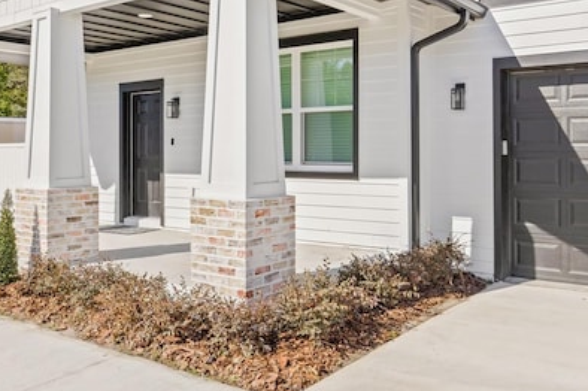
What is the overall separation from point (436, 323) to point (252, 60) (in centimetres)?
271

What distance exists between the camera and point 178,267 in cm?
654

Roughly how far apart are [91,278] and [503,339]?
374 centimetres

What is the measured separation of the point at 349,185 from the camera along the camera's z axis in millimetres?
7014

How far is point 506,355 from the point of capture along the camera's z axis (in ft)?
13.8

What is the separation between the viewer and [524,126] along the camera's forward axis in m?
6.19

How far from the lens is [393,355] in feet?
14.0

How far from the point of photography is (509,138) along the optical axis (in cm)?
629

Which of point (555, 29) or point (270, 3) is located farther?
point (555, 29)

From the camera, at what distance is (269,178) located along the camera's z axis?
15.9 feet

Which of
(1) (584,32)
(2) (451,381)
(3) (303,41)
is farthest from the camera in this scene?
(3) (303,41)

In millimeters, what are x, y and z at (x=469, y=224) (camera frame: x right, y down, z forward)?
(2008, 329, 6520)

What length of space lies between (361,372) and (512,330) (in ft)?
5.04

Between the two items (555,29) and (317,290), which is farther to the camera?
(555,29)

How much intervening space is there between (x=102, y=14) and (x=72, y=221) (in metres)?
2.73

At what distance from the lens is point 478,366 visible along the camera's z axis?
404 cm

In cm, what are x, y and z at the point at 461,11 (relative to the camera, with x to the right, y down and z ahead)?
(186, -204, 612)

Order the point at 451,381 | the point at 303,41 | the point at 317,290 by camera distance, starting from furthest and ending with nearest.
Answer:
the point at 303,41, the point at 317,290, the point at 451,381

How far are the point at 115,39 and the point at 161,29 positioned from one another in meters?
1.25

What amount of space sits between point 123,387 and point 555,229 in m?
4.60

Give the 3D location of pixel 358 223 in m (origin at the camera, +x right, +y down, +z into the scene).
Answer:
(0.79, 0.33, 6.98)

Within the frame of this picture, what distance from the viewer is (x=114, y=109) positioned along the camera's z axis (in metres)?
10.0
